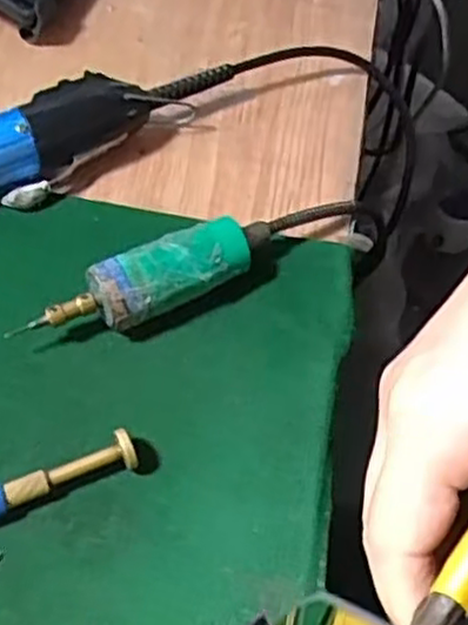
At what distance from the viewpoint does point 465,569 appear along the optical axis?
0.190 m

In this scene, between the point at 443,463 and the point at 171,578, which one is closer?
the point at 443,463

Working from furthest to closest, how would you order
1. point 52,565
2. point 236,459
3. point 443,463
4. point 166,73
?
1. point 166,73
2. point 236,459
3. point 52,565
4. point 443,463

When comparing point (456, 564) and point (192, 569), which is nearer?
point (456, 564)

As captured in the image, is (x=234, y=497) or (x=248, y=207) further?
(x=248, y=207)

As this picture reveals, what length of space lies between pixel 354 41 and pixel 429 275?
96.8 centimetres

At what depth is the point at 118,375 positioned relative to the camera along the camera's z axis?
31.8 centimetres

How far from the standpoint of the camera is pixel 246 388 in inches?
12.64

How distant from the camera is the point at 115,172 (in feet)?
1.242

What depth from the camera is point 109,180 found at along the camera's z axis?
375 millimetres

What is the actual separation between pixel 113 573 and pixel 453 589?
0.130 m

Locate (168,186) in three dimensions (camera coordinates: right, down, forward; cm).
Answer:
(-3.1, -5.9, 37.5)

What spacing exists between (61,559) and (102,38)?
0.285 metres

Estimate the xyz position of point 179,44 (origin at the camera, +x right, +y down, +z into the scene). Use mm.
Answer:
(-31, -145, 436)

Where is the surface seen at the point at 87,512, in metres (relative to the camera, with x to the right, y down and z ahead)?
(-0.054, 0.075, 0.286)

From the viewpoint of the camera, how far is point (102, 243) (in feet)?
1.153

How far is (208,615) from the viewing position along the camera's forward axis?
27.0 cm

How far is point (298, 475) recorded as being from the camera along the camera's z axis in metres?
0.301

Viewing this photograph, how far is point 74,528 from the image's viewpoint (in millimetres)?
282

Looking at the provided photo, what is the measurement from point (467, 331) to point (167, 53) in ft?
0.948

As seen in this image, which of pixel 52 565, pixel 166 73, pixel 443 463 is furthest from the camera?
pixel 166 73

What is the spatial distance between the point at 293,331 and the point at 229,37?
0.191 meters
